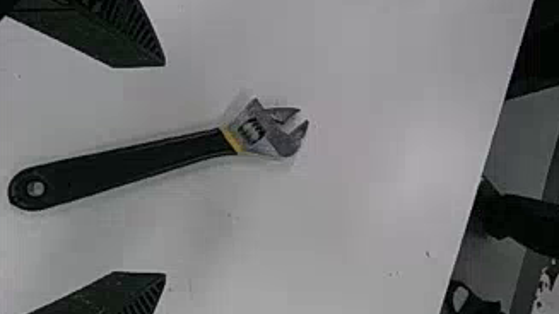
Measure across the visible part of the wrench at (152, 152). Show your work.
Physical span: about 16.8 cm
Opposite edges: (11, 183), (282, 125)
Span in the image = sqrt((282 - 11)^2 + (183 - 125)^2) = 277 px
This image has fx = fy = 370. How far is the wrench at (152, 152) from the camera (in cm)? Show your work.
Depth = focal length * physical span / span in the image = 370 * 16.8 / 277 = 22.4 cm
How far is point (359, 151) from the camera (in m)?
0.317
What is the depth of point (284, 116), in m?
0.279
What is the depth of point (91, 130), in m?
0.233
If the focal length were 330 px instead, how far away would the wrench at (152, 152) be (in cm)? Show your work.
Depth = focal length * physical span / span in the image = 330 * 16.8 / 277 = 20.0 cm
